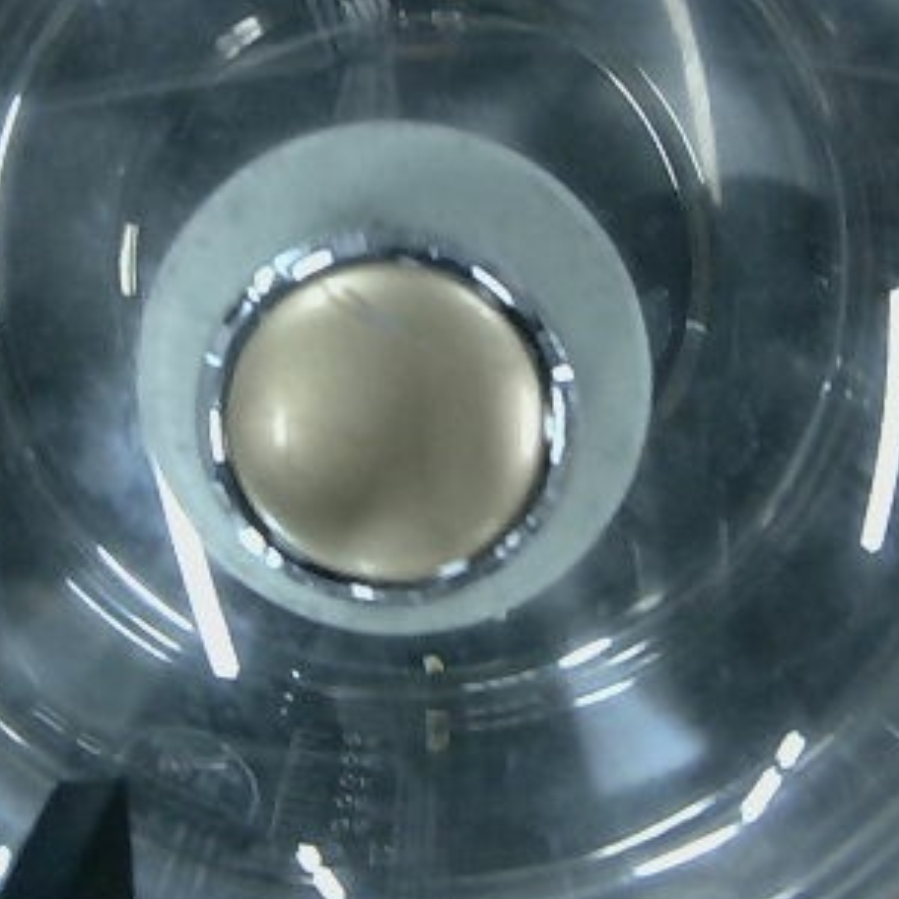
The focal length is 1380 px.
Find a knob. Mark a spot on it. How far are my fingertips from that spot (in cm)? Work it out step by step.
Where the fingertips would meet: at (538, 799), depth ≈ 16.0 cm
Knob: at (388, 421), depth ≈ 15.9 cm
Ahead = object depth - fingertip depth = 15.9 - 16.0 = -0.1 cm
Right of the fingertips ≈ -1.7 cm
Down from the fingertips ≈ -4.4 cm
Straight-line distance = sqrt(ahead^2 + right^2 + down^2) = sqrt((-0.1)^2 + (-1.7)^2 + (-4.4)^2) = 4.7 cm
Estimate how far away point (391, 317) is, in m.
0.16
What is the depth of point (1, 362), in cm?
29.3
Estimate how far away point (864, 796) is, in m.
0.23
